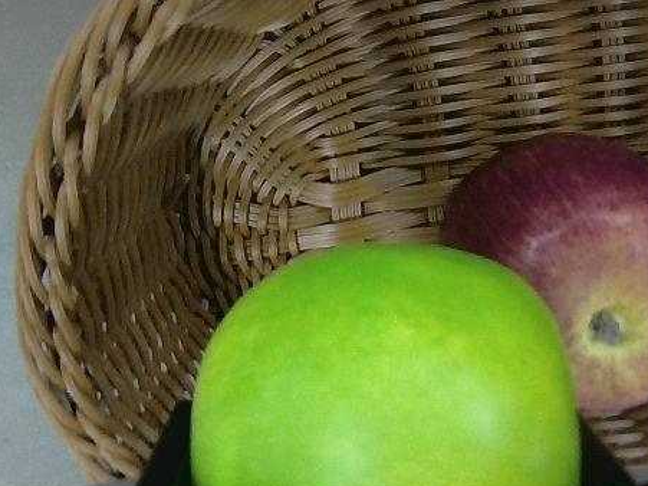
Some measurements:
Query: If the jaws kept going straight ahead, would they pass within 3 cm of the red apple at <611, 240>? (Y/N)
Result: N
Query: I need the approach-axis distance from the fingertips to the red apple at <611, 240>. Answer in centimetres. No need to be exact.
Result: Around 2 cm forward.
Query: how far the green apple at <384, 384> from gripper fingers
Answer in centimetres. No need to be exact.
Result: The gap is 5 cm.
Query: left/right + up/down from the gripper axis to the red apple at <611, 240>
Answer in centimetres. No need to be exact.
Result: Move 6 cm right and 4 cm up.
